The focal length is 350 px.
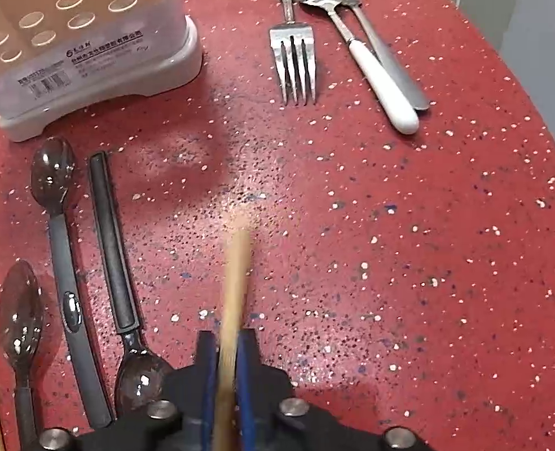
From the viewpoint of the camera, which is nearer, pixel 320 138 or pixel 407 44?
pixel 320 138

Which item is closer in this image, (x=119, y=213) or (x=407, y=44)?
(x=119, y=213)

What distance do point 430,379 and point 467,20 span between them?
0.976 feet

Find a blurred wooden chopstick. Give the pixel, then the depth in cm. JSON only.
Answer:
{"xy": [234, 276], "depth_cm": 13.7}

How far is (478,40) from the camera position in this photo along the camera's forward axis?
22.3 cm

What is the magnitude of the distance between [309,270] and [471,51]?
0.731 feet

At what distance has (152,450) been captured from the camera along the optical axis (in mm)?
59

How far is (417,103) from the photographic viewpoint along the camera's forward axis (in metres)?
0.18

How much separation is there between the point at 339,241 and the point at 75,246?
0.415 feet

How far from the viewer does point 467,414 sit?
0.356ft

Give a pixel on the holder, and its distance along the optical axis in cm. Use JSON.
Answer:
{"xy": [75, 23], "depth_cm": 14.1}

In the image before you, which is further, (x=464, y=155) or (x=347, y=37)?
(x=347, y=37)

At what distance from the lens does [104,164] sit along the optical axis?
0.558 ft

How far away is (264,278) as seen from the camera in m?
0.14

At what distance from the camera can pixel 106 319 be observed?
134 millimetres

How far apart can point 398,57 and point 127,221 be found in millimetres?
200

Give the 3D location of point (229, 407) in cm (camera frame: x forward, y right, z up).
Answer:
(11.1, -1.6, -6.5)

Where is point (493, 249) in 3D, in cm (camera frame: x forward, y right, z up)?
(14.1, 10.3, -0.9)

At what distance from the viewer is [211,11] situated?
0.838 ft
